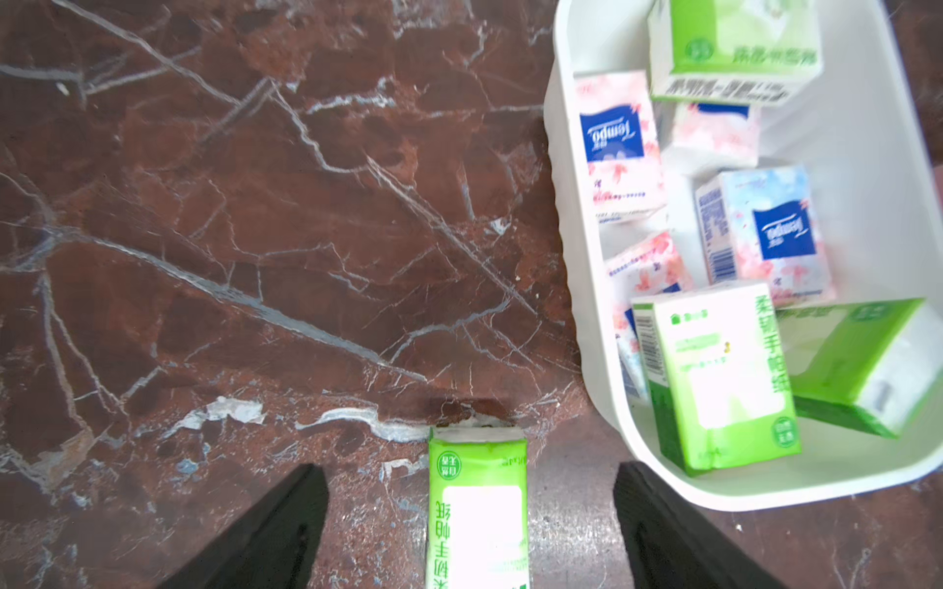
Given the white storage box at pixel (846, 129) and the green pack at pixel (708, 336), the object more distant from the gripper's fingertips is the white storage box.
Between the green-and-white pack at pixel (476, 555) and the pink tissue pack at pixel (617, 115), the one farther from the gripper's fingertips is the pink tissue pack.
